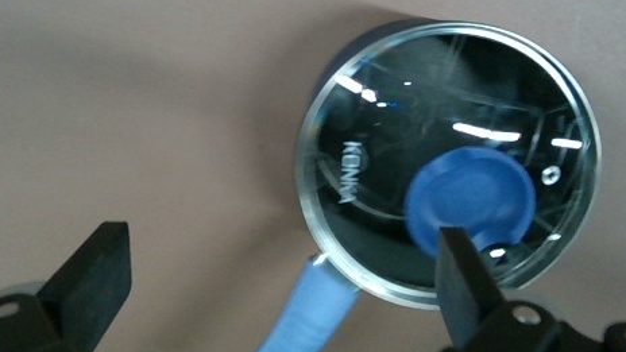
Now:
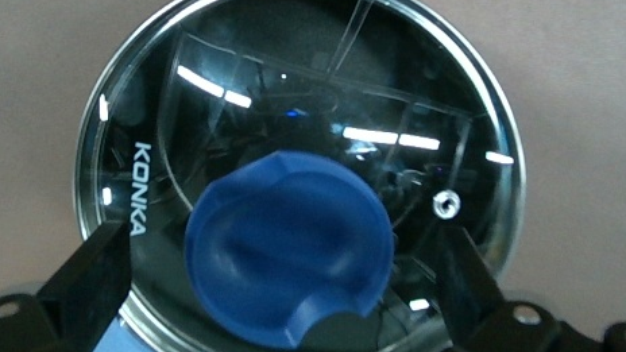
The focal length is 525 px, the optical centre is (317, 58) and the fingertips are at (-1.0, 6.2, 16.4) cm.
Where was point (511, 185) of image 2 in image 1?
[594, 161]
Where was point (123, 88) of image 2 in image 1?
[329, 106]
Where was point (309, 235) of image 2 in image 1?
[480, 195]
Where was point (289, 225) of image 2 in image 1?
[468, 190]
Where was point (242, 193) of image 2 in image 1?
[441, 172]
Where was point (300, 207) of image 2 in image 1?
[475, 179]
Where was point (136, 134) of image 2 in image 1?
[344, 136]
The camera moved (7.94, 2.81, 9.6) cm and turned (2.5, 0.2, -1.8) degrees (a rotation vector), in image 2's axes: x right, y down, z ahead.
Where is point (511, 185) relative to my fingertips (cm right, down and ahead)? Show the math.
Match in image 1: (594, 161)
Lens distortion: small
Without the rotation = (594, 161) rotated by (-2.5, -0.2, 1.8) degrees = (591, 194)
Shift in x = 591 - 511 = 80 px
Pixels from centre = 591 - 317 = 274 px
Depth = (focal length × move right - pixels from centre × move ahead) / shift = (525 × 7.94 - 274 × 9.6) / 80 = (4168.5 - 2630.4) / 80 = 1538.1 / 80 = 19.2 cm
Right of the camera = (x - centre x) × depth / focal length = (511 - 317) × 19.2 / 525 = 7.1 cm
Down from the camera = (y - centre y) × depth / focal length = (185 - 58) × 19.2 / 525 = 4.6 cm
Offset = (right, down, depth) - fingertips = (7.1, 4.6, 19.2) - (-1.0, 6.2, 16.4) = (8.1, -1.6, 2.8) cm
Is that point where the fingertips would close? no
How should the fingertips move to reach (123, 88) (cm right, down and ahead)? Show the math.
Match in image 1: (329, 106)
Lens distortion: small
Without the rotation = (329, 106) rotated by (-2.5, -0.2, 1.8) degrees = (325, 130)
Shift in x = 325 - 123 = 202 px
Pixels from centre = 325 - 317 = 8 px
Depth = (focal length × move right - pixels from centre × move ahead) / shift = (525 × 7.94 - 8 × 9.6) / 202 = (4168.5 - 76.8) / 202 = 4091.7 / 202 = 20.3 cm
Right of the camera = (x - centre x) × depth / focal length = (123 - 317) × 20.3 / 525 = -7.5 cm
Down from the camera = (y - centre y) × depth / focal length = (88 - 58) × 20.3 / 525 = 1.2 cm
Offset = (right, down, depth) - fingertips = (-7.5, 1.2, 20.3) - (-1.0, 6.2, 16.4) = (-6.5, -5.0, 3.9) cm
Is that point where the fingertips would close? no
